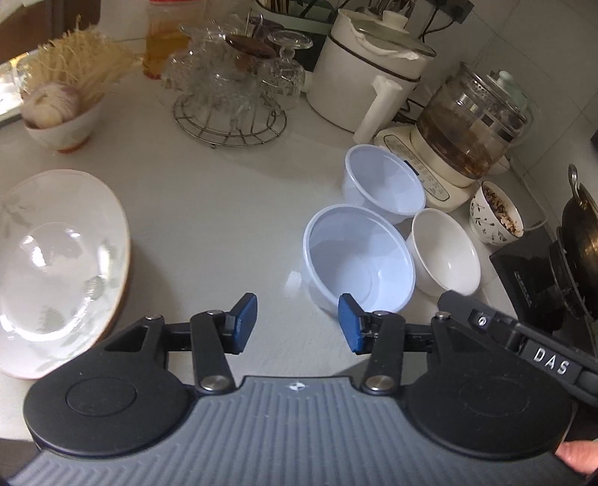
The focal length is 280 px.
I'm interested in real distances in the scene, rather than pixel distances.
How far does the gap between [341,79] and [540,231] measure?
24.79 inches

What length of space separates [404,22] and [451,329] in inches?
17.78

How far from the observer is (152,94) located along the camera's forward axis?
0.353 meters

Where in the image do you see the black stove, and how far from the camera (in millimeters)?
(526, 278), 403 millimeters

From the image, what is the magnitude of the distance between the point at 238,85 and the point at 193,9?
22.1cm

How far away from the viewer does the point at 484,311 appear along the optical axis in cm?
14.6

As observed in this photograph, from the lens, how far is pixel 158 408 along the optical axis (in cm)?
4.6

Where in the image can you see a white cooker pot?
[370, 64]

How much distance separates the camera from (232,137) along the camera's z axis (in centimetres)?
34.8

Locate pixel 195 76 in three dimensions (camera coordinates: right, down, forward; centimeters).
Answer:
(-11.9, -18.2, 27.0)

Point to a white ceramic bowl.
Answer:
(445, 254)

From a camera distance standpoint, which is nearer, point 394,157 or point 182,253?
point 182,253

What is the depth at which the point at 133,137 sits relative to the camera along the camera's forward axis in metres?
0.299

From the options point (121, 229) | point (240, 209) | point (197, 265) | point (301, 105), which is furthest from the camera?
point (301, 105)

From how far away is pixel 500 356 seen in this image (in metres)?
0.060

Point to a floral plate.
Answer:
[56, 262]

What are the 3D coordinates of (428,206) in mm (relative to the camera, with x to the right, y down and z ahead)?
(185, -40, 372)

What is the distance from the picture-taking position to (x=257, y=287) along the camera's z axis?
25.4cm

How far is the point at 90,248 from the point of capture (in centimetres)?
19.1

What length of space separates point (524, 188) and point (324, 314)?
83.6 centimetres

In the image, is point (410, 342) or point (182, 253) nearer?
point (410, 342)
